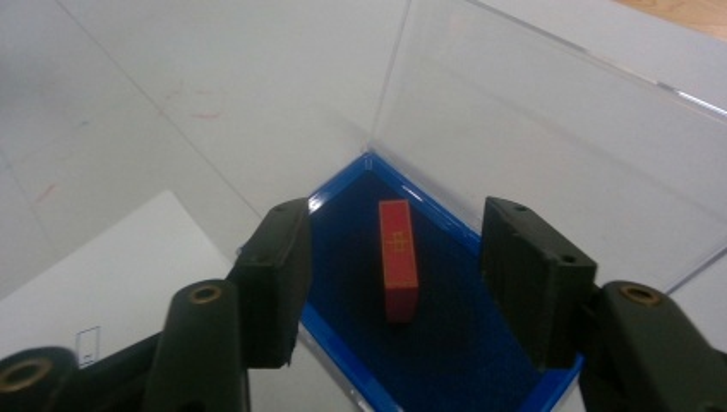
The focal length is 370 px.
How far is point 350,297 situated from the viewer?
0.157 metres

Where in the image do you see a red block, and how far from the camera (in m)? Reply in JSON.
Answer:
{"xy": [398, 258], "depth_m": 0.093}

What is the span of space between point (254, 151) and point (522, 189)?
154 mm

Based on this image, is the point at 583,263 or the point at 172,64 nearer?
the point at 583,263

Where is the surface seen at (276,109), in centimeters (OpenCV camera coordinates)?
(-5.6, -6.3, 24.3)

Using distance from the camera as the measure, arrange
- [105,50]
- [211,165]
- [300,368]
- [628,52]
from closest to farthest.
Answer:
[300,368] → [211,165] → [628,52] → [105,50]

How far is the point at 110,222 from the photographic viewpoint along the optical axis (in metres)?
0.205

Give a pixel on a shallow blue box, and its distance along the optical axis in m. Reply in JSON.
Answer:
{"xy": [480, 368], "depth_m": 0.139}

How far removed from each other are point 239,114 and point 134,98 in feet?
0.270

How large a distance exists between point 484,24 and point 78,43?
32.0 cm

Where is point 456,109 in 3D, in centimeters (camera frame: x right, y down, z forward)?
(5.8, -6.0, 23.1)

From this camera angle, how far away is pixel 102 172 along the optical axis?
0.225 meters

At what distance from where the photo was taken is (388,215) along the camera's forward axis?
103mm

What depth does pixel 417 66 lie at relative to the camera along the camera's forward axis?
255 millimetres

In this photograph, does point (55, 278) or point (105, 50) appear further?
point (105, 50)

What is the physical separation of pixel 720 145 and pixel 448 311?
0.188 metres

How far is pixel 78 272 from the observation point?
190 mm

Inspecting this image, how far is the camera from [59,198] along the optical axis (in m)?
0.217

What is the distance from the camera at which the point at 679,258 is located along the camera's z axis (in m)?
0.172
